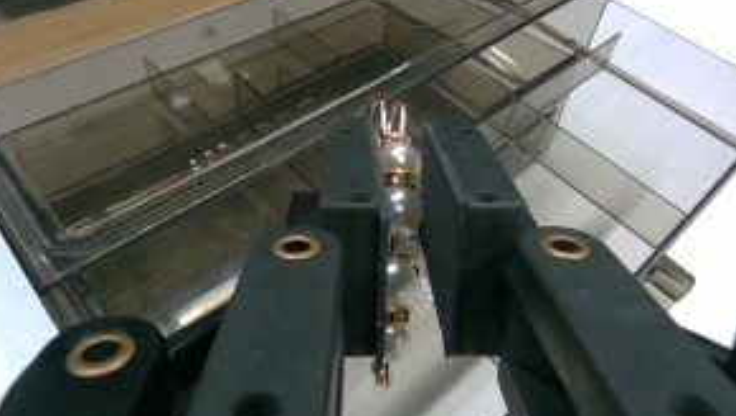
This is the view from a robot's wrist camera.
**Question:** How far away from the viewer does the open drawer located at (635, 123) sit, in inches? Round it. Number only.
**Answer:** 9

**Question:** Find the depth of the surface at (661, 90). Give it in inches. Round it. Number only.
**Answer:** 9

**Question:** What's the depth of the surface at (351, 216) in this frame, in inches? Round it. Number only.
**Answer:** 3

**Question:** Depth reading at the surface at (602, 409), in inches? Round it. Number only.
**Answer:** 2

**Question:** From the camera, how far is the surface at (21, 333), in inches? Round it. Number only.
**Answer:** 8

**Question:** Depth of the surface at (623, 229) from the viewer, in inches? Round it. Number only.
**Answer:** 11

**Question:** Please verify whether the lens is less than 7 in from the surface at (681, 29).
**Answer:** no

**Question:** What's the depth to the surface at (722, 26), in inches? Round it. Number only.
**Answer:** 17

